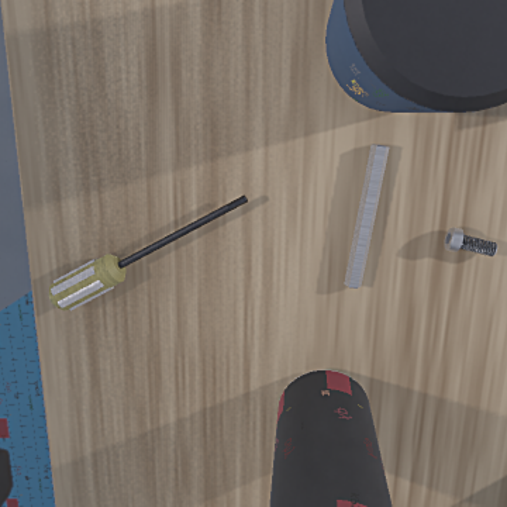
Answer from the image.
Input: gap between jaw tips and the can seen at <327, 445>?
(A) 5 in
(B) 2 in
Output: A
Input: side-to-side offset of the bolt seen at <468, 242> from fingertips
(A) left by 4 in
(B) right by 4 in
Output: B
Input: Tell me the distance from the viewpoint to the bolt seen at <468, 242>.
(A) 10 in
(B) 5 in
Output: A
Input: Along the approach vector, what's the offset from the TCP to the screwdriver seen at <114, 268>?
(A) 7 in
(B) 5 in
Output: A
Input: How far away from the fingertips is the driver bit seen at <366, 214>?
(A) 3 in
(B) 7 in
(C) 29 in
(D) 14 in
Output: B
